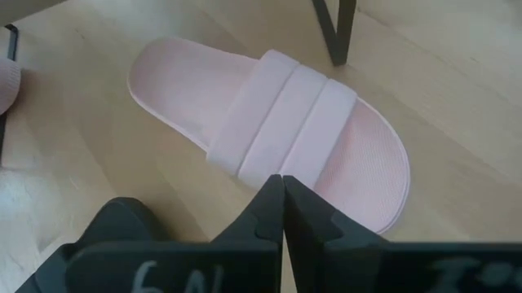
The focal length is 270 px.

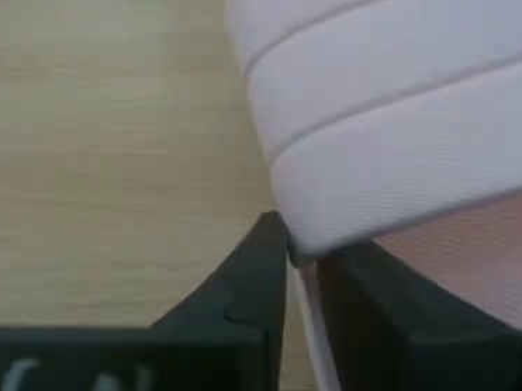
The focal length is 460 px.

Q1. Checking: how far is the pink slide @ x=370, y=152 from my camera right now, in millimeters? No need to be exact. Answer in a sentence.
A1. Relative to the camera, the pink slide @ x=370, y=152 sits at a depth of 95 millimetres.

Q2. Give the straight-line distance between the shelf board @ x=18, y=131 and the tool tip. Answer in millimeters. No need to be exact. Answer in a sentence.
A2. The straight-line distance between the gripper tips and the shelf board @ x=18, y=131 is 128 millimetres.

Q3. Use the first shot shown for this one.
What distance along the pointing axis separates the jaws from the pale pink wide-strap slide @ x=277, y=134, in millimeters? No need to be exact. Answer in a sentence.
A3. The axial distance from the jaws to the pale pink wide-strap slide @ x=277, y=134 is 66 millimetres.

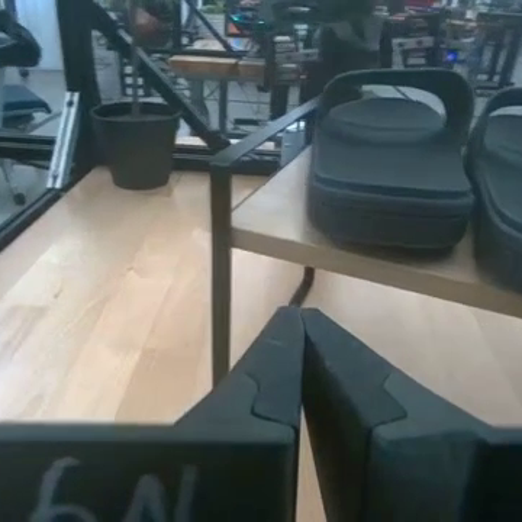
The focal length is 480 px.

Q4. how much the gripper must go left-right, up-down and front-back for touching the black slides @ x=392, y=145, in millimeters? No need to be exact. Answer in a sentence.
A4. I can touch the black slides @ x=392, y=145 with my fingertips by moving 66 millimetres right, 24 millimetres up and 173 millimetres forward.

